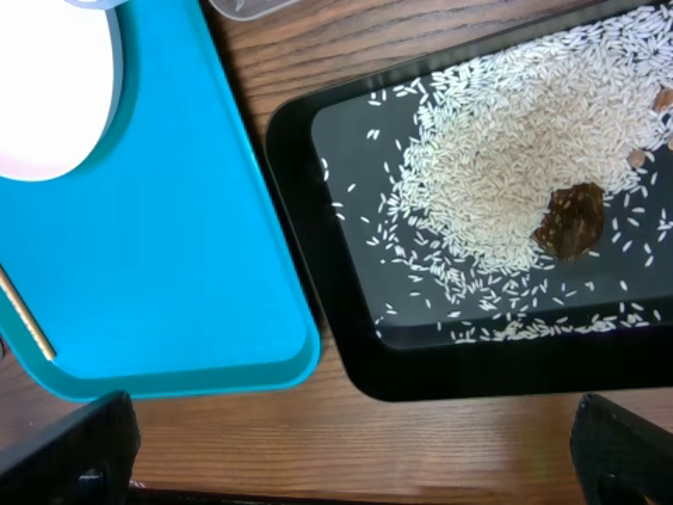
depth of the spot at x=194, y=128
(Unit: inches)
The spot at x=194, y=128 sits about 11.2 inches away.
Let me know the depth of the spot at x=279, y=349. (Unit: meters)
0.342 meters, roughly.
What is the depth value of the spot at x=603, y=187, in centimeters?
22.6 centimeters from the camera.
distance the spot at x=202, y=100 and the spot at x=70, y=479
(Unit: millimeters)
Somewhere around 240 millimeters.
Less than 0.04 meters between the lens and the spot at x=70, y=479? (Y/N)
N
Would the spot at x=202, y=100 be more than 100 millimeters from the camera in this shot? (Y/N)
Y
